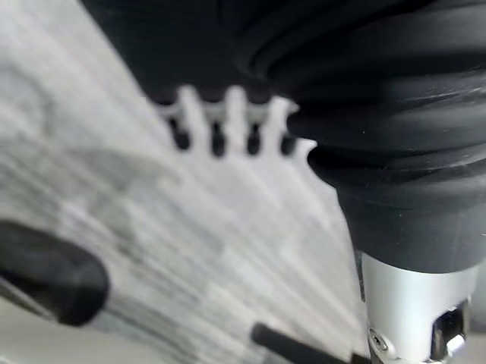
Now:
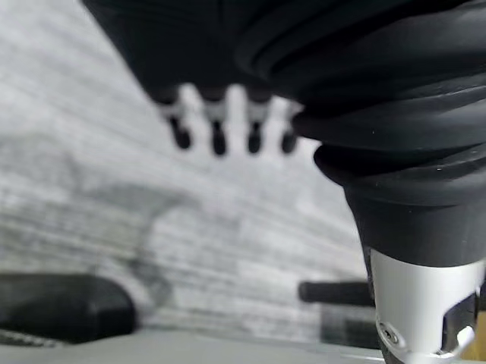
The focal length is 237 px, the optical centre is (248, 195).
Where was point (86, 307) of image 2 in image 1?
[66, 275]
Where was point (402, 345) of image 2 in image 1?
on the gripper
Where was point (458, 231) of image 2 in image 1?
on the gripper
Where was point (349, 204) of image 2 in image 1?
on the gripper
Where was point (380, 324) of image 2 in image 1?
on the gripper
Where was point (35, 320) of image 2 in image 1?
[20, 270]
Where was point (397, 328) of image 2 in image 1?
on the gripper
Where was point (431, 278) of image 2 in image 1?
on the gripper
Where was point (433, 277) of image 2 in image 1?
on the gripper
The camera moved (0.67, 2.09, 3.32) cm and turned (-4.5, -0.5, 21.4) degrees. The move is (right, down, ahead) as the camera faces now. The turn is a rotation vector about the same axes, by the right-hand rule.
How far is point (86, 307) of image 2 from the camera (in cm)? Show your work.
Same point in image 1: (66, 275)
Lens distortion: small
Without the rotation = (66, 275) rotated by (4.5, 0.5, -21.4) degrees = (112, 312)
Parallax in x = 112 - 86 = 26 px
Pixels from centre = 112 - 248 = -136 px
Depth = (focal length * move right - pixels from centre * move ahead) / parallax = (237 * 0.67 - (-136) * 3.32) / 26 = (158.79 - (-451.52)) / 26 = 610.31 / 26 = 23.5 cm
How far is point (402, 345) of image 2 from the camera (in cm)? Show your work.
Same point in image 1: it moves with the camera, so can't triangulate
Depth by eye ≈ 10.5 cm
